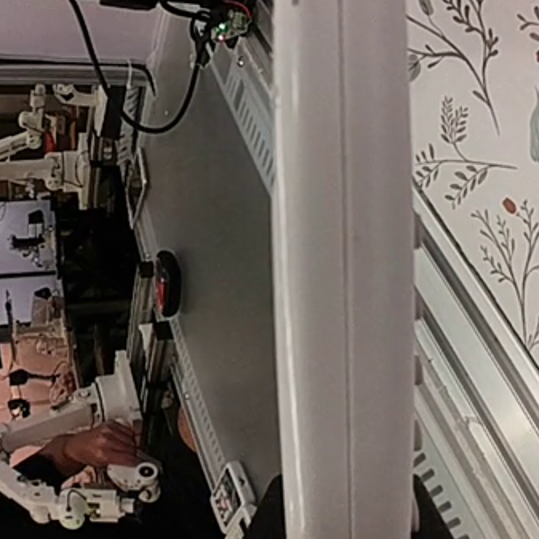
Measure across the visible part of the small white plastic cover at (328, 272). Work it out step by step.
Real size ≈ 1.5 cm
Edge pixels: (275, 272), (411, 272)
Apparent size = 411 - 275 = 136 px
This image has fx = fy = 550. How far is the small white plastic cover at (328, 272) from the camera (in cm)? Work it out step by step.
Depth = focal length * real size / apparent size = 550 * 1.5 / 136 = 6.1 cm
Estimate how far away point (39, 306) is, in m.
3.15
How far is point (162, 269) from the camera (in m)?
0.67
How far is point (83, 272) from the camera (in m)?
3.44
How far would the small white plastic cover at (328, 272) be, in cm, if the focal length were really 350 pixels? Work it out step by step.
Depth = focal length * real size / apparent size = 350 * 1.5 / 136 = 3.9 cm
